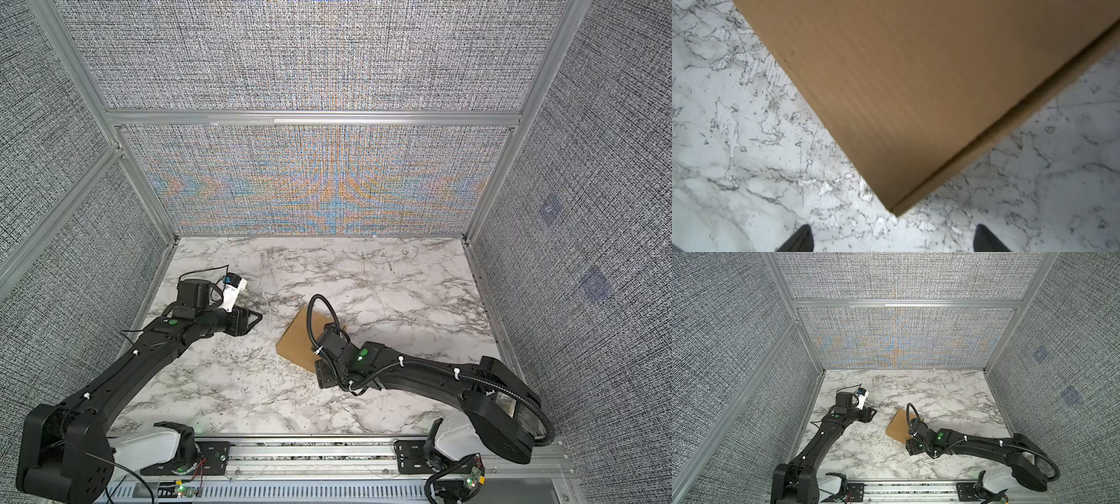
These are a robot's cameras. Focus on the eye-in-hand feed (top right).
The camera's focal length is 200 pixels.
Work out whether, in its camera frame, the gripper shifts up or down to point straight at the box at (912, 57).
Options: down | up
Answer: up
